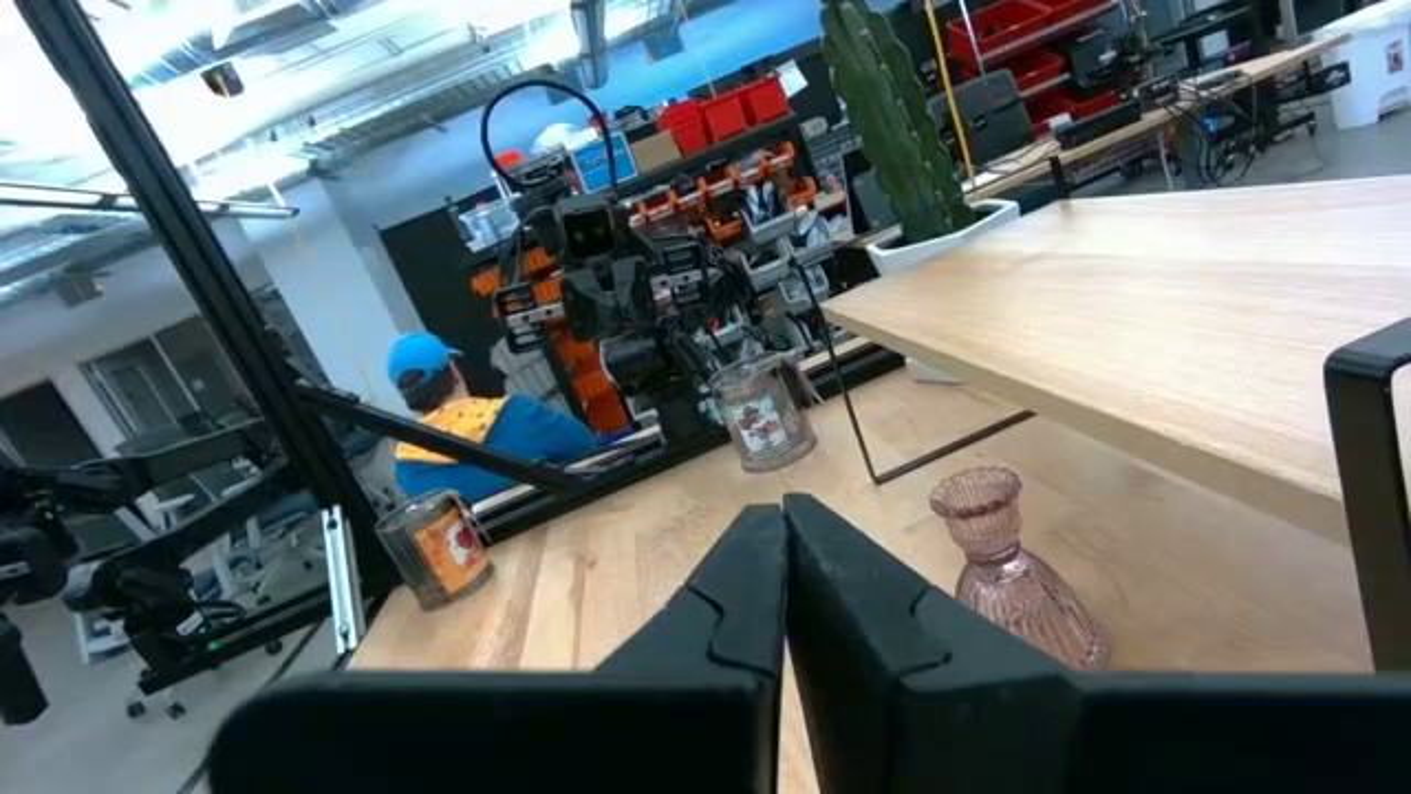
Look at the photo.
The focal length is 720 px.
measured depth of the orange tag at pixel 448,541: 65.9 centimetres
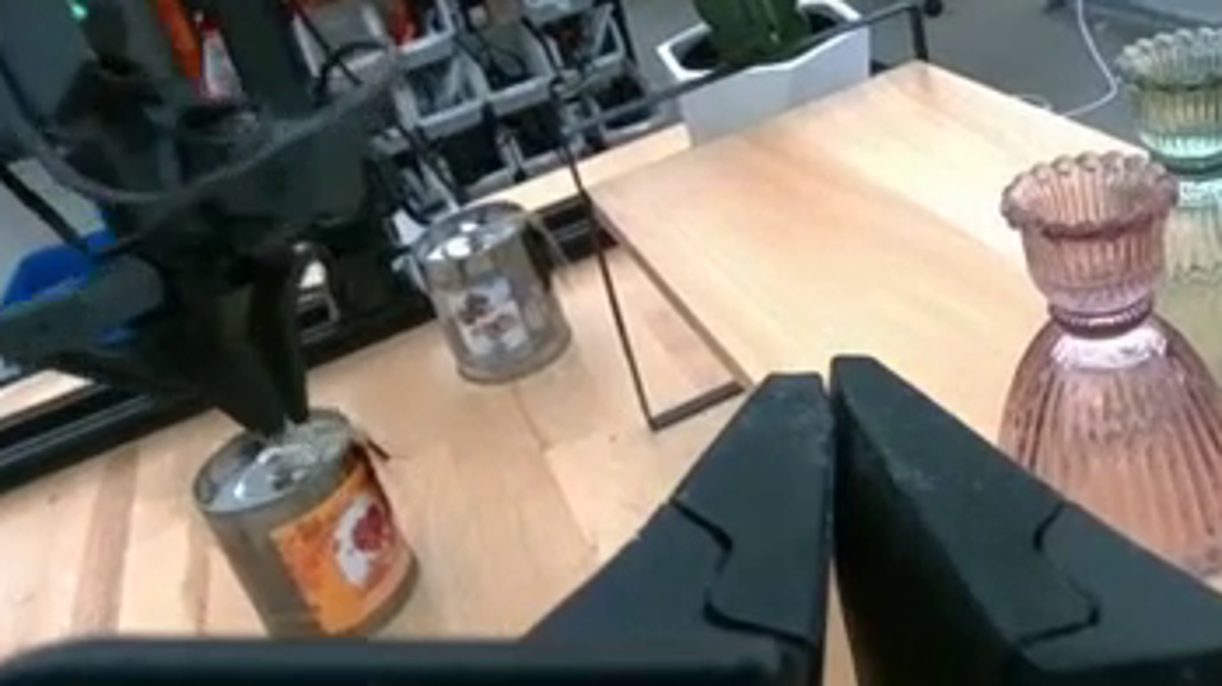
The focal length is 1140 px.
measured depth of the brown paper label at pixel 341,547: 51.9 centimetres
